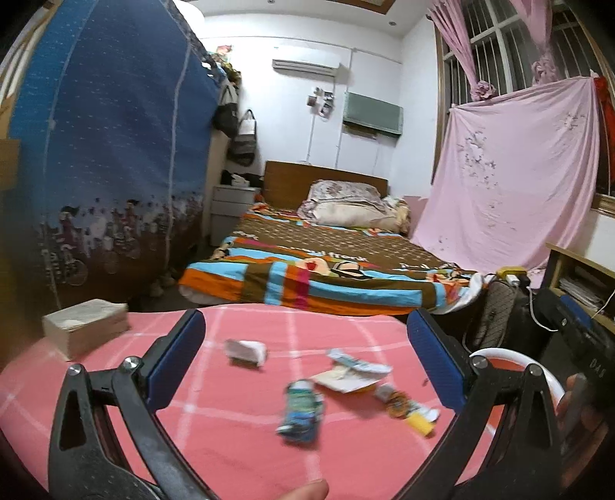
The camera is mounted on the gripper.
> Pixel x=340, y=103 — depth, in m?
~2.41 m
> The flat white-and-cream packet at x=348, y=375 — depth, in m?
~0.21 m
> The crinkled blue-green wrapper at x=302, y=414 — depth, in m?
~0.16 m
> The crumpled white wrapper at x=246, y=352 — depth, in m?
~0.23 m
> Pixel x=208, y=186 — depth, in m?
~1.95 m
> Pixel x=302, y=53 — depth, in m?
~2.08 m
